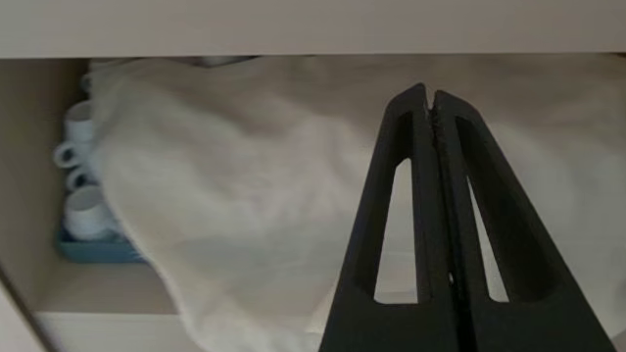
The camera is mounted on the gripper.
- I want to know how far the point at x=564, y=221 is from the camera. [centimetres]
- approximately 76.3 centimetres
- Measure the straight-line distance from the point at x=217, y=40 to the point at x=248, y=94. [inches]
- approximately 11.2 inches
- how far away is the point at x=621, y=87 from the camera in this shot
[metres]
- approximately 0.761 metres
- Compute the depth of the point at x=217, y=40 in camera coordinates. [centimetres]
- approximately 56.3 centimetres
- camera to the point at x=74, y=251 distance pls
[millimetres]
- approximately 933 millimetres
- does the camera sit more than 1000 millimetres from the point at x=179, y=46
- no
